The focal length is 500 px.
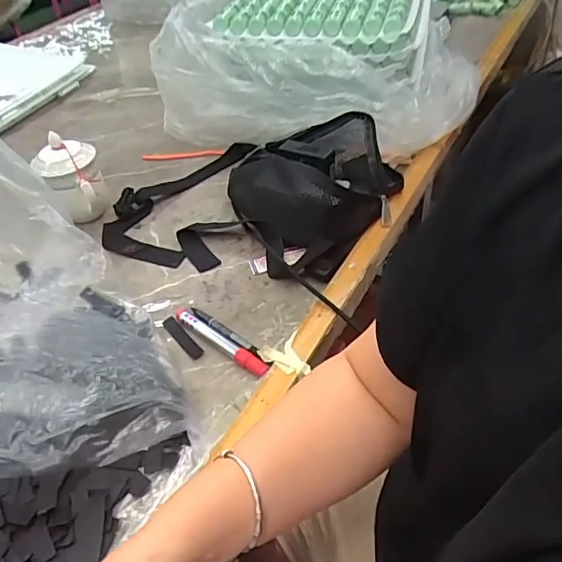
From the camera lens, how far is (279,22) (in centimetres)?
78.1

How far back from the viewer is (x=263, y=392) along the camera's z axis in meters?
0.48

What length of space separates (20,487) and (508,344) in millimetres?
409

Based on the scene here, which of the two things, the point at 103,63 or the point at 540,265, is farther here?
the point at 103,63

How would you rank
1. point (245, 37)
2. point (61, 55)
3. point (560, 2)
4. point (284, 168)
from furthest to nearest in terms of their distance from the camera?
point (560, 2) > point (61, 55) > point (245, 37) > point (284, 168)

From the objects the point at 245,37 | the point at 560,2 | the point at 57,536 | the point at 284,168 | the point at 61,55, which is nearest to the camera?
the point at 57,536

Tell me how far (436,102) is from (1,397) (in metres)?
0.68

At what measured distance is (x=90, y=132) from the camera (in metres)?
1.01

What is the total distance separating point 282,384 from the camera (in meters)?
0.48

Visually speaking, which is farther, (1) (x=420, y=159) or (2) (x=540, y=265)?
(1) (x=420, y=159)

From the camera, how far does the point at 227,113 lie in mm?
766

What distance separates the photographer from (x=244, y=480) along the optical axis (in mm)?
330

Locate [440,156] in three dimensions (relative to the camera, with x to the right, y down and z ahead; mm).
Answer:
(247, -192, 779)

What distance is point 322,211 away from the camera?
647 mm

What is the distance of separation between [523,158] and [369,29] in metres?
0.60

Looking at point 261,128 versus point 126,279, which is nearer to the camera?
point 126,279

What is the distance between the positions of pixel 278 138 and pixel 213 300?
32.6 centimetres

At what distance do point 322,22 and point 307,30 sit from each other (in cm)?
3.4

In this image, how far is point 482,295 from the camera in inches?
10.04

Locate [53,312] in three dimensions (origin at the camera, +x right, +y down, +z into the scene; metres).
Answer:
(-0.259, 0.036, 0.570)

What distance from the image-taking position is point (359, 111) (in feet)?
2.32

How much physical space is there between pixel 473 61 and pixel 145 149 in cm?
68.6

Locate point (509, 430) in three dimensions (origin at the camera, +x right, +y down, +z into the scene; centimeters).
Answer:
(10.5, 6.9, 23.1)
